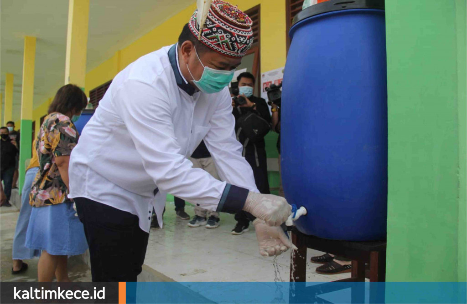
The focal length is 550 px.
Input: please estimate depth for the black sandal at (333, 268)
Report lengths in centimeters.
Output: Maybe 327.5 cm.
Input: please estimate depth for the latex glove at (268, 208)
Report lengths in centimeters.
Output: Maybe 201.2 cm.
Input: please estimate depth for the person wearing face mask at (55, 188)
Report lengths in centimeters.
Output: Maybe 328.9 cm.
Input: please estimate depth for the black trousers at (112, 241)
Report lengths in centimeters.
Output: Maybe 237.1 cm.
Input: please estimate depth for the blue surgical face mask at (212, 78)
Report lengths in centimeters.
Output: Maybe 224.1 cm.
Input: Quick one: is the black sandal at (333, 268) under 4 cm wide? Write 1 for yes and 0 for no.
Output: 0
